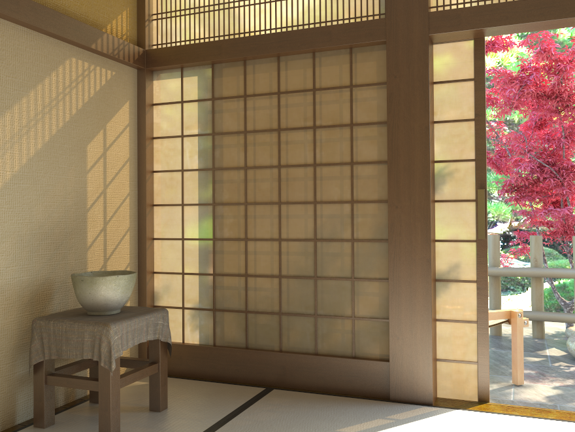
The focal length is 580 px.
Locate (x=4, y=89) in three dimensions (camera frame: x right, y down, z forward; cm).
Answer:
(-155, -69, 317)

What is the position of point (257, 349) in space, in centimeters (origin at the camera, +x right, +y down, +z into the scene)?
(-20, 91, 399)

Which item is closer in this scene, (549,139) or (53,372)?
(53,372)

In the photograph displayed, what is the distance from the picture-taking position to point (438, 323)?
366 centimetres

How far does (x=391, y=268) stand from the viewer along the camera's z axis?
3568 millimetres

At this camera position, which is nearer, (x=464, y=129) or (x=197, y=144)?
(x=464, y=129)

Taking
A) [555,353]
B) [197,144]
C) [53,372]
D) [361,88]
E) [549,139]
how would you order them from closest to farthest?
[53,372]
[361,88]
[197,144]
[555,353]
[549,139]

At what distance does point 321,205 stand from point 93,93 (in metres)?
1.68

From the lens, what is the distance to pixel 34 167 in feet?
11.0

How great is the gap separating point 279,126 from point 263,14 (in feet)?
2.61

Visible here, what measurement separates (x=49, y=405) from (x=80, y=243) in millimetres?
1005

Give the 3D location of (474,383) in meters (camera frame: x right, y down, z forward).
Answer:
(1.15, 1.03, 3.58)

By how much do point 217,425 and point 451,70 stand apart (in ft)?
8.31

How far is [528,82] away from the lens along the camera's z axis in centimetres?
553

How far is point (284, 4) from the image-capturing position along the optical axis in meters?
3.93

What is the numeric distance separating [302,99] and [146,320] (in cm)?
174

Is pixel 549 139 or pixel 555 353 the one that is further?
pixel 549 139

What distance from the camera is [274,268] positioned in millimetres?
3962

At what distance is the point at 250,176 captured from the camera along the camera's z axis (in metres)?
4.03

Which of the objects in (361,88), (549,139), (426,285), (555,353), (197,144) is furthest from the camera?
(549,139)

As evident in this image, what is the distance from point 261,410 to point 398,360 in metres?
0.88

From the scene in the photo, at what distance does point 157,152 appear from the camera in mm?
4312

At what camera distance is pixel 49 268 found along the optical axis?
3475mm
